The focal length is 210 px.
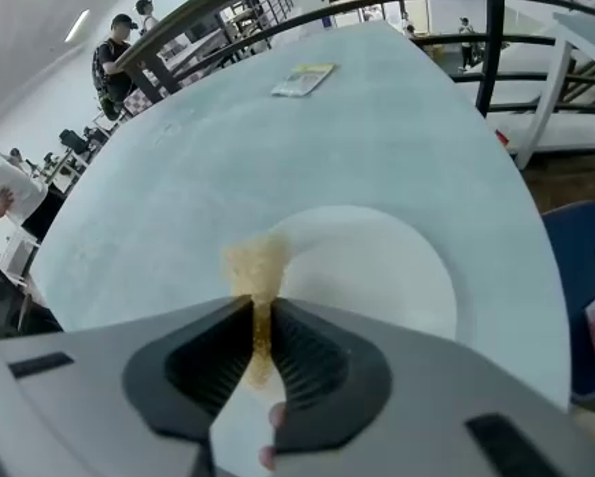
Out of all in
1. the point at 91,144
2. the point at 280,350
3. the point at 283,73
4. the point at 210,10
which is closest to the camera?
the point at 280,350

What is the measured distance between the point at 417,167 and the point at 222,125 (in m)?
0.306

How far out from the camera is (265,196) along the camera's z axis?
20.9 centimetres

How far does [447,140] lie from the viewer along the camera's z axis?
0.170 metres

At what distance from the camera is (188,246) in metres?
0.213

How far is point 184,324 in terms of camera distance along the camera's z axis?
7.2 centimetres

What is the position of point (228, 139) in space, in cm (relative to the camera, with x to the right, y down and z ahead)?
(-10.5, -15.2, 28.2)

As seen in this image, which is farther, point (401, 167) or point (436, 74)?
point (436, 74)

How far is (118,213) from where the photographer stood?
298 mm

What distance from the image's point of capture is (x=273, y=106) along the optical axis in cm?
28.5

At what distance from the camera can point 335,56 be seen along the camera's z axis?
30.7 centimetres

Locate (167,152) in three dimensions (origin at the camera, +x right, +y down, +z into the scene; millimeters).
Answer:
(-253, -163, 332)

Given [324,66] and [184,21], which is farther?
[184,21]

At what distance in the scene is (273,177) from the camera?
0.218m

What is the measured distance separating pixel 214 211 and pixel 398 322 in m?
0.203

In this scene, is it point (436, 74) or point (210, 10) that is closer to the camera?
point (436, 74)

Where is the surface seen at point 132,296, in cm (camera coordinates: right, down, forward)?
(-19.5, 8.0, 20.5)

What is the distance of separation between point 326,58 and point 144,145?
19.00 inches

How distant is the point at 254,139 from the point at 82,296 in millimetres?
380

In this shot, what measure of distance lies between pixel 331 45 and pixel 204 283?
1.677 feet

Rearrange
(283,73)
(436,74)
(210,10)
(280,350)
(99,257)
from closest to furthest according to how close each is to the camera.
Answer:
(280,350) < (436,74) < (99,257) < (283,73) < (210,10)

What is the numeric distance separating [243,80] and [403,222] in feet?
1.526

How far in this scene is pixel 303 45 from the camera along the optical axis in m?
0.378
